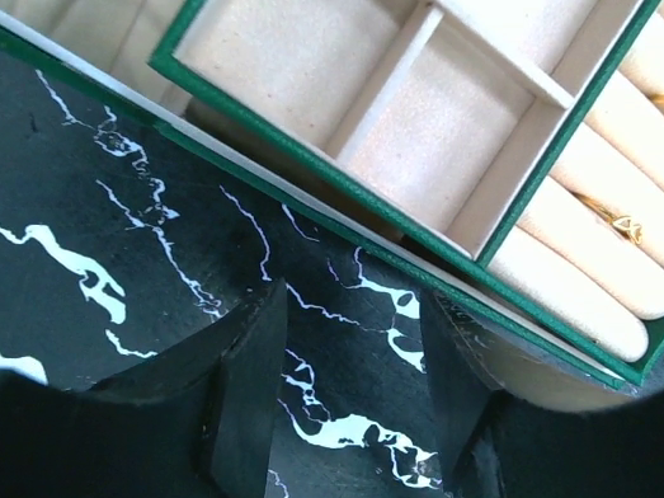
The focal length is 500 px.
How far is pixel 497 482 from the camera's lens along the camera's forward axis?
6.7 centimetres

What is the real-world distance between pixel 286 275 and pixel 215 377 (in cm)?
13.0

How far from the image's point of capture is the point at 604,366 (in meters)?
0.153

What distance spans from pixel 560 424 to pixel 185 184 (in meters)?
0.185

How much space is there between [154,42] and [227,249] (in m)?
0.089

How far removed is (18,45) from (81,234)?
0.109m

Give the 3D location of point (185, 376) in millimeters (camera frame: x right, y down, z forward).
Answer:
(-23, 20, 81)

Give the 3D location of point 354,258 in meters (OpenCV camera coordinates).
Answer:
(0.010, 0.004, 0.212)

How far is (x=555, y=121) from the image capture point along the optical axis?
12.1cm

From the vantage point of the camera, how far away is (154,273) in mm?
209

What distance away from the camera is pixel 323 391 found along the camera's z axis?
0.216 meters

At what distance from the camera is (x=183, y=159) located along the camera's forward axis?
20.5 cm

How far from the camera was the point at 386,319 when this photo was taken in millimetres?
215

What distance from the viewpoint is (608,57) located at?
0.118 meters

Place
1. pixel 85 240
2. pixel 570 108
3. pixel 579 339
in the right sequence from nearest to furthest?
pixel 570 108 → pixel 579 339 → pixel 85 240

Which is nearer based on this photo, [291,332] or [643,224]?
[643,224]

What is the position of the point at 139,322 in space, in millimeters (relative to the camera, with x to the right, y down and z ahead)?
(-80, 30, 210)

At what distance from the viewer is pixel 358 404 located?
218 mm

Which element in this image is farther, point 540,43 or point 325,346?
point 325,346

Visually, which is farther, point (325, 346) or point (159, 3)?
point (325, 346)

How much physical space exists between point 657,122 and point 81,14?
6.60 inches

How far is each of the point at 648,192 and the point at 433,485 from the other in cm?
15.5

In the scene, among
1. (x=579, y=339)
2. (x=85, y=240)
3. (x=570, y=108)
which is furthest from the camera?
(x=85, y=240)
